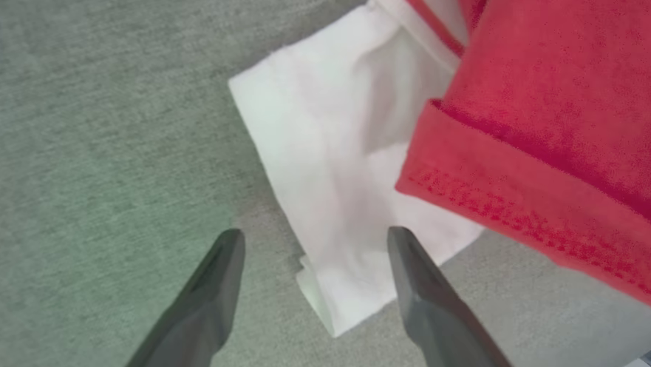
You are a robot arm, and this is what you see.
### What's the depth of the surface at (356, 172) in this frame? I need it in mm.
approximately 126 mm

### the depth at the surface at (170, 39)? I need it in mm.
approximately 105 mm

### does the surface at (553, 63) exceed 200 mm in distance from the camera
no

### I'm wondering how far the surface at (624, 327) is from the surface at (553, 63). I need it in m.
approximately 0.236 m

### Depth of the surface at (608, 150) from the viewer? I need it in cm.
approximately 10.0 cm

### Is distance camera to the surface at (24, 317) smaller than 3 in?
no

